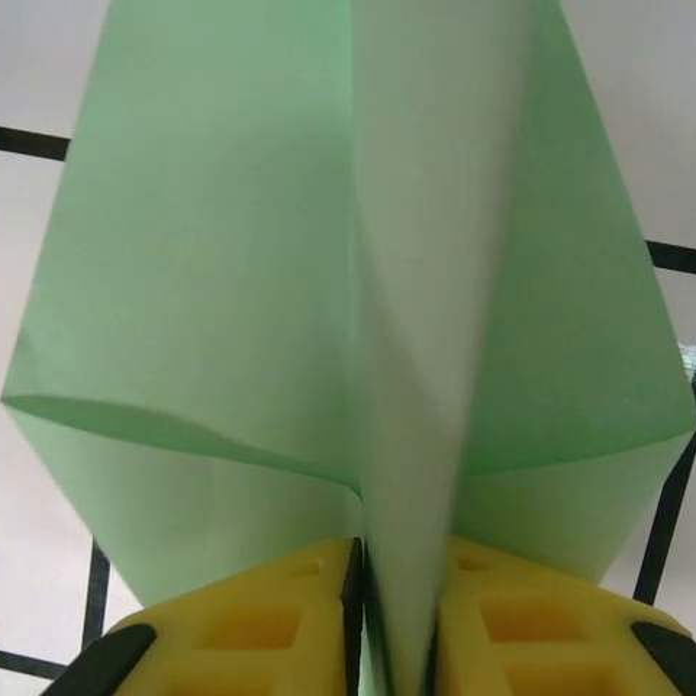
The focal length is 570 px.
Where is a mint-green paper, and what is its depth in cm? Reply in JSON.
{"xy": [345, 274], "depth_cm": 9.1}
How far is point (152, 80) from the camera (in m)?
0.091
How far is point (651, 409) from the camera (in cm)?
9.3
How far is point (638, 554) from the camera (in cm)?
10.1
